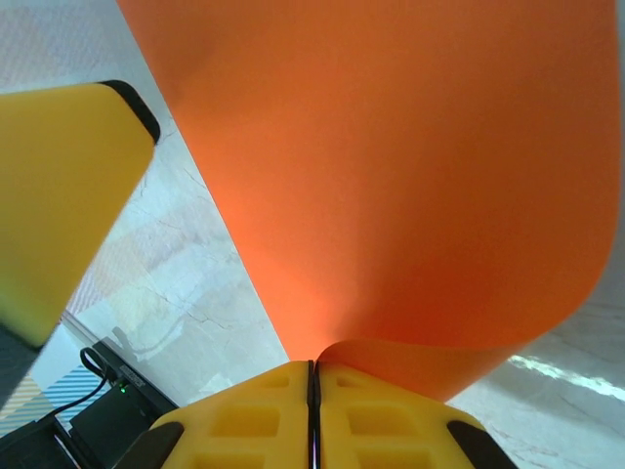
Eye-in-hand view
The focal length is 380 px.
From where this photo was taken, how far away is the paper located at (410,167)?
7.1 centimeters or so.
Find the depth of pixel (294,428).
I'd estimate 6.1 centimeters.
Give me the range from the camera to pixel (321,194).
About 9.0 centimeters.
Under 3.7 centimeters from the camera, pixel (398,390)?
No.
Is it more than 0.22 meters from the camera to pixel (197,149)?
No.
